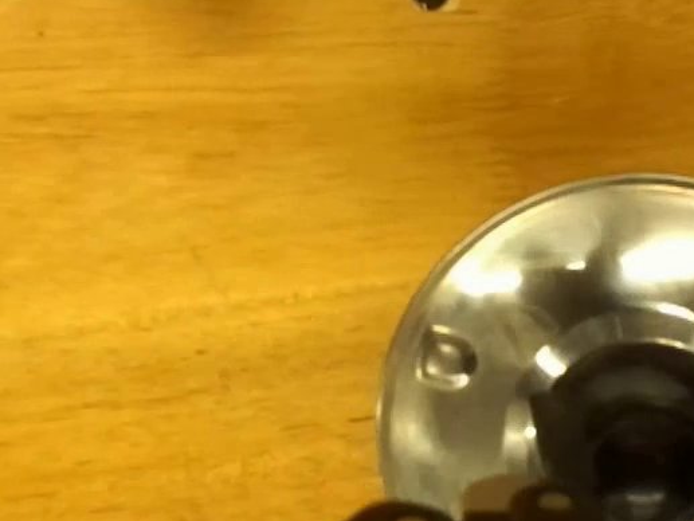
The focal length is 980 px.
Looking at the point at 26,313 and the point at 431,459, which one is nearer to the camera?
the point at 431,459

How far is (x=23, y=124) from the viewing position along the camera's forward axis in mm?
252

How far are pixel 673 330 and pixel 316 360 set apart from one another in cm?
11.7

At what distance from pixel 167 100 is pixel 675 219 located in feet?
0.43

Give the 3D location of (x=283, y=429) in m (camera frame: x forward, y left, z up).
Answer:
(0.269, 0.017, -0.046)

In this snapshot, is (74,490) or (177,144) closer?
(177,144)

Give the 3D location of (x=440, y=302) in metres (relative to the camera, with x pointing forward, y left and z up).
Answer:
(0.173, -0.017, -0.007)

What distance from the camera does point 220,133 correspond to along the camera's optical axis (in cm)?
24.8

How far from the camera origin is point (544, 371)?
168 mm

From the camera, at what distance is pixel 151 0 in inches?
9.50

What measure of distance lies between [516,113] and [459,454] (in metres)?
0.10

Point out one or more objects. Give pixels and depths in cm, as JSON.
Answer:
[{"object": "lid", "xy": [581, 298], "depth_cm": 16.8}]

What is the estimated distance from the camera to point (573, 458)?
136mm

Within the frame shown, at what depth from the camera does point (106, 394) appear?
0.27 metres

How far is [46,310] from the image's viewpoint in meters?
0.27

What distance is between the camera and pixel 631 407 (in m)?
0.16

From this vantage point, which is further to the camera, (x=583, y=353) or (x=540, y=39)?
(x=540, y=39)

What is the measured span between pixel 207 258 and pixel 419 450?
0.325 ft
